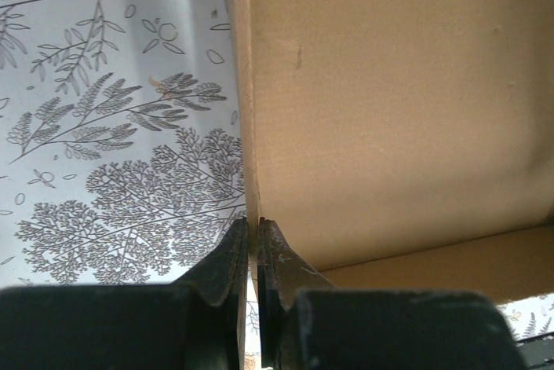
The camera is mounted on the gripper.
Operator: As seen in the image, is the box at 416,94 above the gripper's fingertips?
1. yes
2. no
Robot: 1. yes
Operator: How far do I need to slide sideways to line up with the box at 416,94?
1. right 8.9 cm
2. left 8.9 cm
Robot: 1. right 8.9 cm
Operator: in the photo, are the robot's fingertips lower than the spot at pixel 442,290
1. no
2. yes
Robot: 1. no
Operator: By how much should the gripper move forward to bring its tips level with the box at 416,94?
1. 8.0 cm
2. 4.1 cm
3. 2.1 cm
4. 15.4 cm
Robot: 1. 8.0 cm
